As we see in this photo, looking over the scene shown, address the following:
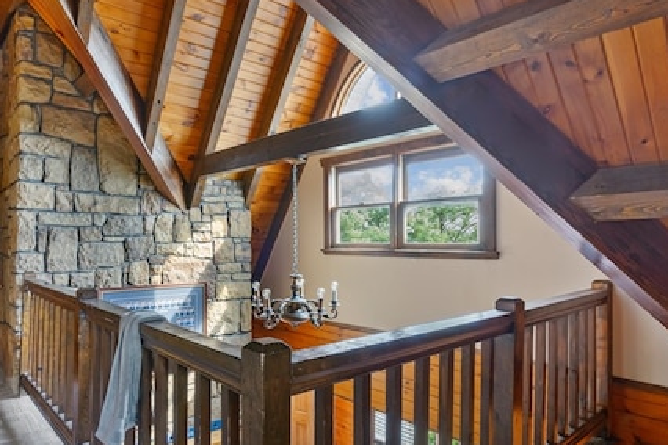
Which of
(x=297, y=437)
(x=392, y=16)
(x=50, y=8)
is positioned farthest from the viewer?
(x=297, y=437)

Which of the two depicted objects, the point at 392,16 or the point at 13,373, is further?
the point at 13,373

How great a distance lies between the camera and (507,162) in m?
1.75

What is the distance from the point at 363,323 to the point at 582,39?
4.18 m

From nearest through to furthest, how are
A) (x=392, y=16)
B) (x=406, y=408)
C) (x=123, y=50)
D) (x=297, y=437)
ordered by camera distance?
(x=392, y=16) < (x=123, y=50) < (x=406, y=408) < (x=297, y=437)

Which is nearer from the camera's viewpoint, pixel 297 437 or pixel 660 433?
pixel 660 433

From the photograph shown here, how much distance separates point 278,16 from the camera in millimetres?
4213

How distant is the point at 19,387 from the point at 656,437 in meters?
4.66

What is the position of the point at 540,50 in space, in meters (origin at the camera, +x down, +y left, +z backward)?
(-0.51, -0.60, -1.42)

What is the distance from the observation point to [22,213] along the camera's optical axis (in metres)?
3.49

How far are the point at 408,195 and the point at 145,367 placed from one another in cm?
357

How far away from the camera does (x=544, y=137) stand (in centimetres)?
179

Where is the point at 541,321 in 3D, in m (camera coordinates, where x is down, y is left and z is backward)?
(0.50, -1.03, -2.33)

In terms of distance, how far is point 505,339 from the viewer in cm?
201

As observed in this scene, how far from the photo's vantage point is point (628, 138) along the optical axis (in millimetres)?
1625

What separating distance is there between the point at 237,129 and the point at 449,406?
3777mm

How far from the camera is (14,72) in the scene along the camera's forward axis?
3640 millimetres

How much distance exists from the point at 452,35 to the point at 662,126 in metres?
0.71

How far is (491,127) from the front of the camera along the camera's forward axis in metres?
1.76

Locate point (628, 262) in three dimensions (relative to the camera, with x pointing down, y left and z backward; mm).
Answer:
(169, -1194, -1943)

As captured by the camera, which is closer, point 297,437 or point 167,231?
point 167,231

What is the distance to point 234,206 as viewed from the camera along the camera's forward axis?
17.3ft

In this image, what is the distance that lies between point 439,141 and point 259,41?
1.96 meters
